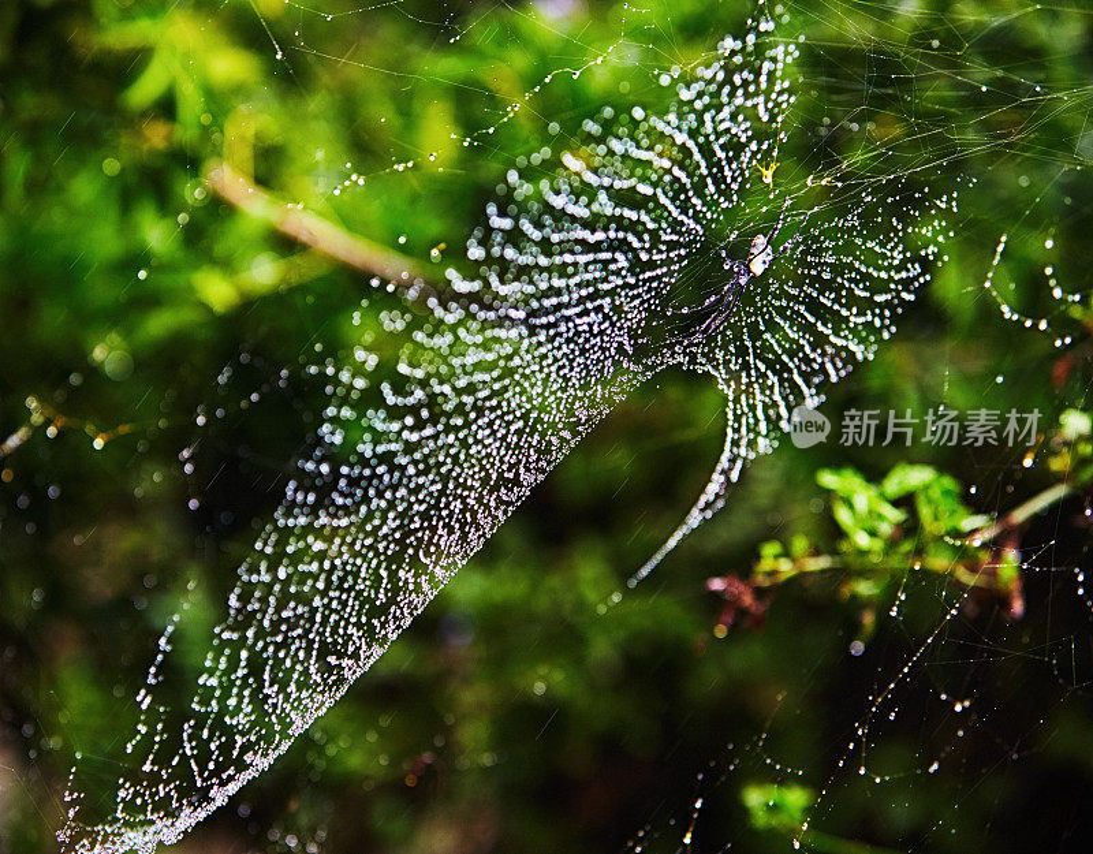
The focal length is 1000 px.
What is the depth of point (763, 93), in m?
0.204
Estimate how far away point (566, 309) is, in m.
0.233
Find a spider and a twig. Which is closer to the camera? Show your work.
Spider: at (741, 278), depth ≈ 21.3 cm
Twig: at (314, 230), depth ≈ 25.3 cm
Comparison: 21.3 < 25.3
Closer: spider
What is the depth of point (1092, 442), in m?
0.223
